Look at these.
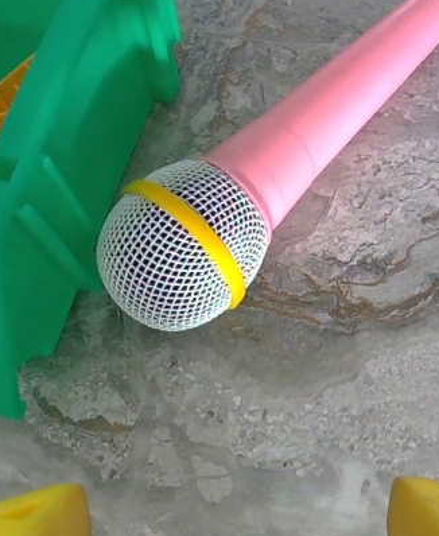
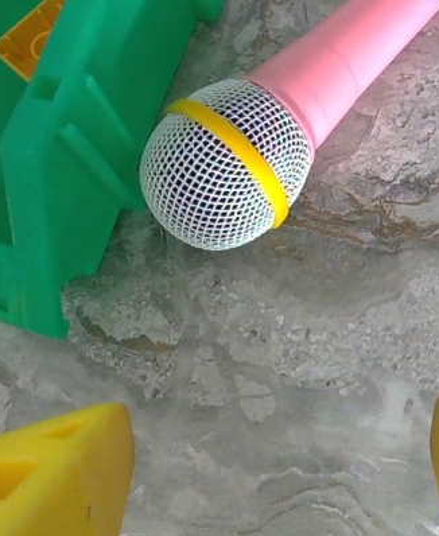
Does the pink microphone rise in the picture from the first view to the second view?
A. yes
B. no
A.
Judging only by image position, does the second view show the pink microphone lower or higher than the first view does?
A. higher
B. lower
A.
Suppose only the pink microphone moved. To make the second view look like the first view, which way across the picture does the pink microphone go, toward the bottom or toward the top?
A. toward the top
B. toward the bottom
B.
